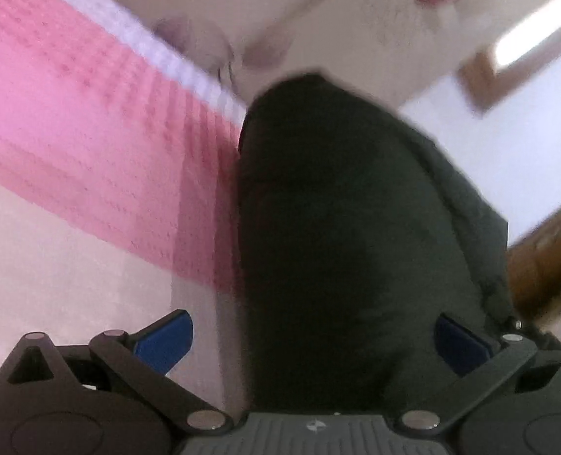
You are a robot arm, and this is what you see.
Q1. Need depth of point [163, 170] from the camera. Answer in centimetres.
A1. Roughly 31.1 cm.

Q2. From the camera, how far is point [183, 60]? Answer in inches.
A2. Roughly 18.8 in.

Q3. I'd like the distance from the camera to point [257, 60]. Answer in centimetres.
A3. Roughly 49.5 cm.

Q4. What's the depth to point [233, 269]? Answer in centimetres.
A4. Roughly 30.7 cm.

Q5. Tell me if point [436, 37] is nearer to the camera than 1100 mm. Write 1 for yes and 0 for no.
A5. 1

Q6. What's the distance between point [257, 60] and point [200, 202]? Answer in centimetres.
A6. Roughly 27.9 cm.

